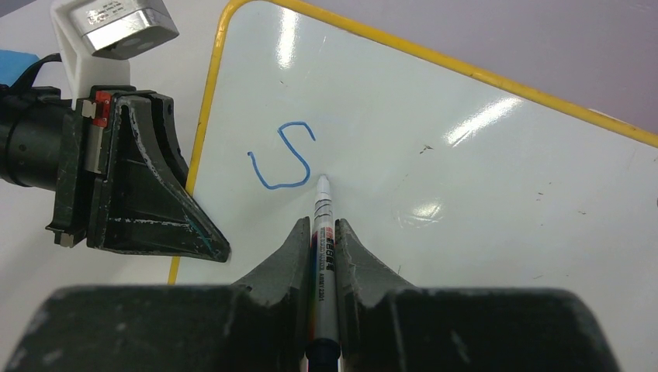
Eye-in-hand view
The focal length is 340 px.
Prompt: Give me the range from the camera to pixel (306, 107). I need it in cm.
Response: The distance from the camera to pixel (306, 107) comes out to 19.6cm.

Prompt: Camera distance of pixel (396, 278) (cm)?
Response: In this image, the depth of pixel (396, 278) is roughly 8.3cm.

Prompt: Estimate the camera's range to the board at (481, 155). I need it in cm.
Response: The range from the camera to the board at (481, 155) is 19.5cm.

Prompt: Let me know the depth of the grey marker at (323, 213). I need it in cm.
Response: The distance from the camera to the grey marker at (323, 213) comes out to 15.6cm.

